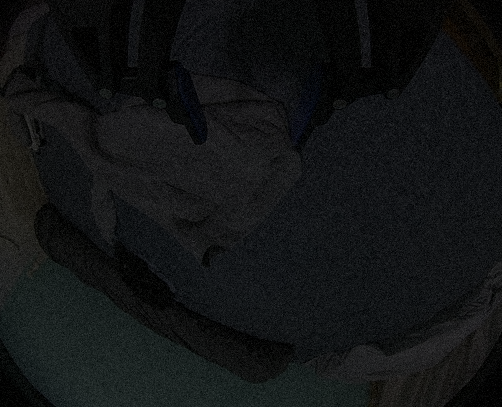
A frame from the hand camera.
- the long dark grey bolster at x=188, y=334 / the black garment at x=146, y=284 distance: 33.8 centimeters
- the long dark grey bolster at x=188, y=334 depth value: 70.8 centimeters
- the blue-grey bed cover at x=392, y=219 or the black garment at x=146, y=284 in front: The blue-grey bed cover
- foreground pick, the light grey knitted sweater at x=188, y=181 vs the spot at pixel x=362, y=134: The spot at pixel x=362, y=134
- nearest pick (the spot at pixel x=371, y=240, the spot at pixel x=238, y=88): The spot at pixel x=238, y=88
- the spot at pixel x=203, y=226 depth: 31.9 centimeters
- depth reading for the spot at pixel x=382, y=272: 30.6 centimeters
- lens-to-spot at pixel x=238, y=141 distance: 19.8 centimeters
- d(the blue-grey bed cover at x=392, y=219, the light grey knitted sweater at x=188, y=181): 34.3 centimeters
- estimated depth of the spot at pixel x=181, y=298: 72.2 centimeters
